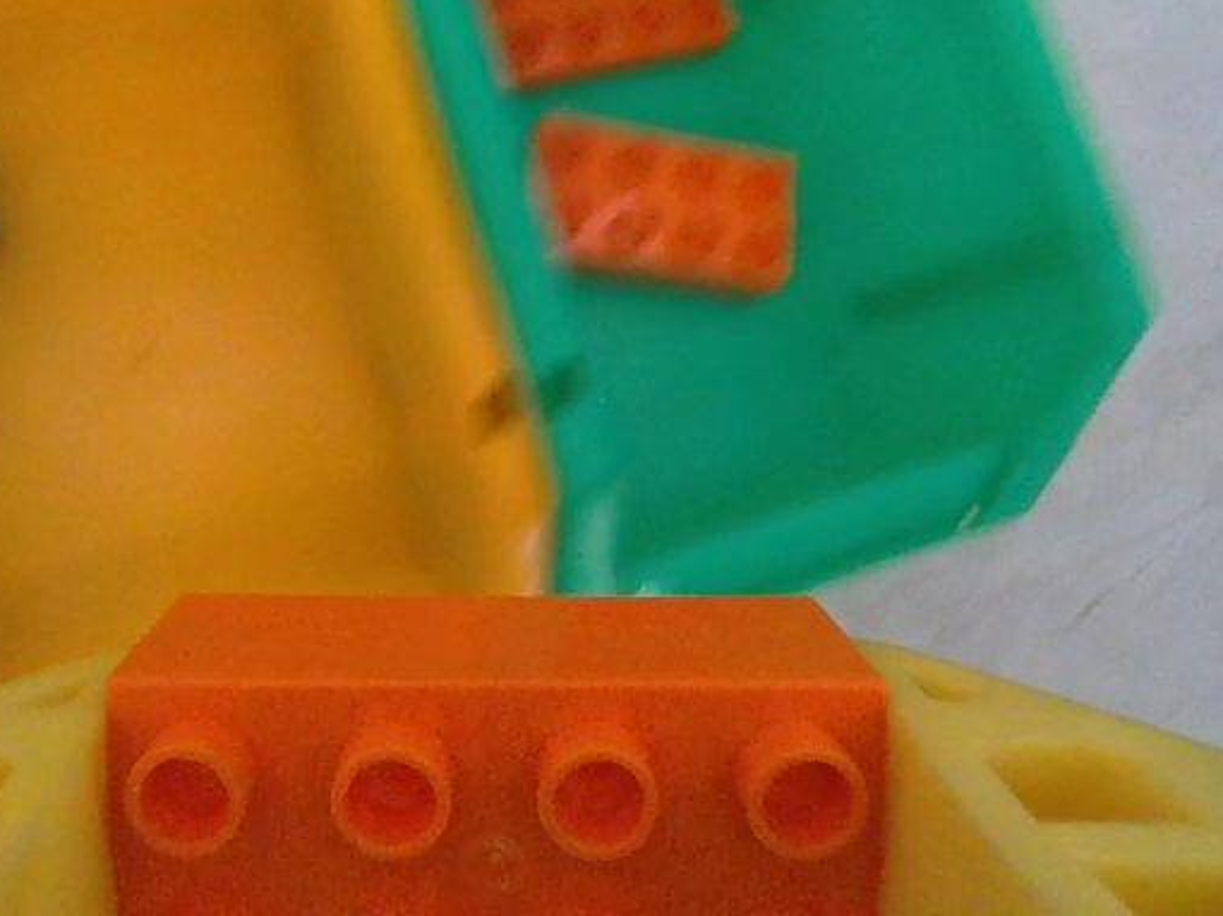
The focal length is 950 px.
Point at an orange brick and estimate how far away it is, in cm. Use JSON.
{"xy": [322, 754], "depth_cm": 7.2}
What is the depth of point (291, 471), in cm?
21.1
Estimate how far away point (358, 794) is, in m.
0.072
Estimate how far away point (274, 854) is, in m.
0.073
